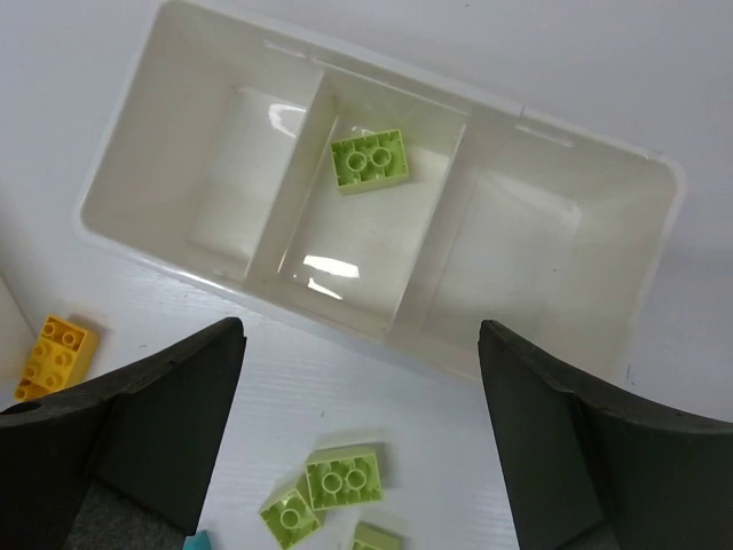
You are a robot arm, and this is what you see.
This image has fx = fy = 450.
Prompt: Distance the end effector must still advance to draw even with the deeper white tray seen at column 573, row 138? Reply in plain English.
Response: Approx. 0.119 metres.

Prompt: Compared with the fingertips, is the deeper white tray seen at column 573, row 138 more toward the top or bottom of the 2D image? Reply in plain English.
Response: The deeper white tray seen at column 573, row 138 is nearer the top of the 2D image than the fingertips.

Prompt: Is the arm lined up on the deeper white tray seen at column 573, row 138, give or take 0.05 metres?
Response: nope

